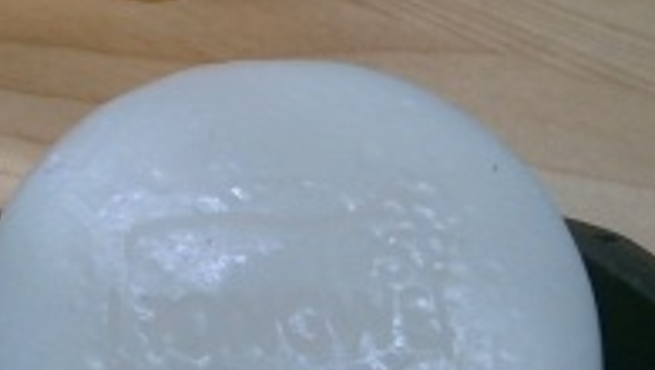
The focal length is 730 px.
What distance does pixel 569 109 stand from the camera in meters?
0.137

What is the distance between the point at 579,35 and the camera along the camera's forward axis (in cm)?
14.6

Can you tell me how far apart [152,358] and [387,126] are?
0.034 metres

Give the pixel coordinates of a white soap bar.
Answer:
(287, 348)

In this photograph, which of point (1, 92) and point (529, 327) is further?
point (1, 92)

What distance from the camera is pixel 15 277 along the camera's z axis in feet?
0.223

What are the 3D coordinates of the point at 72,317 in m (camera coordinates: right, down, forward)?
(-0.024, 0.012, 0.065)

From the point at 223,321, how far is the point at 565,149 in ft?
0.279

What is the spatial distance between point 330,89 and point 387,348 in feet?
0.096

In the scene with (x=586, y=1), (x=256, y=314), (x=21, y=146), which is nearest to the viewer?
(x=256, y=314)

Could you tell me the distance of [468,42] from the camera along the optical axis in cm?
14.2

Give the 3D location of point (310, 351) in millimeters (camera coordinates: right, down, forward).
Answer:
(-2, 15, 65)

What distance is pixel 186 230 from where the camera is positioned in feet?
0.227

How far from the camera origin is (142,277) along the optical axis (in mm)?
67

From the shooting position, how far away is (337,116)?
3.11 inches

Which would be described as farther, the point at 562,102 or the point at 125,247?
the point at 562,102

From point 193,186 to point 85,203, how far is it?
0.036ft

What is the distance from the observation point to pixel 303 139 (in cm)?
7.6
